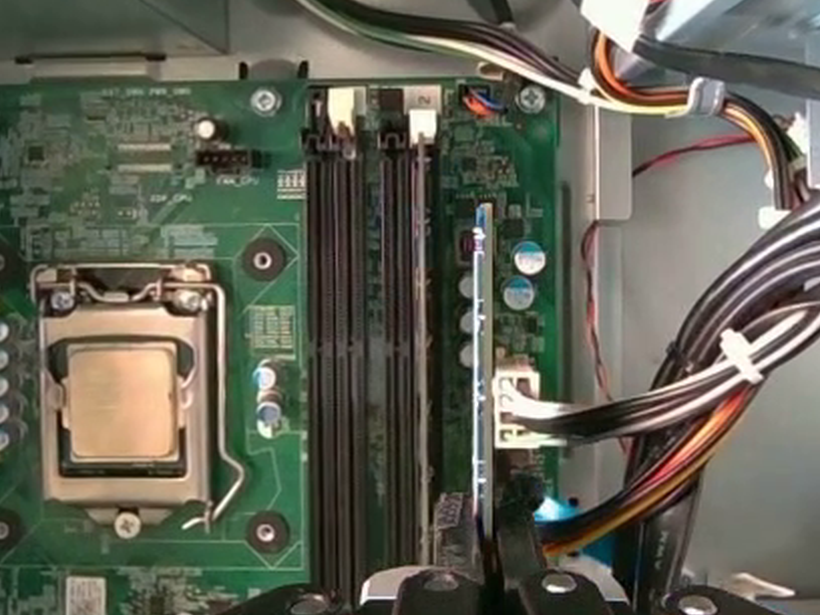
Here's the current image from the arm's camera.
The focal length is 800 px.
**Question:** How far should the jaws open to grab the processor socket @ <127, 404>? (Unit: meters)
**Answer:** 0.047

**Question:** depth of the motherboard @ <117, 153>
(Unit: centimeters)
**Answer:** 22.2

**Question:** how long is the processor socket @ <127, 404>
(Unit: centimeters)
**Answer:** 6.7

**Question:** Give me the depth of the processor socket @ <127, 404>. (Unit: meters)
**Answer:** 0.215

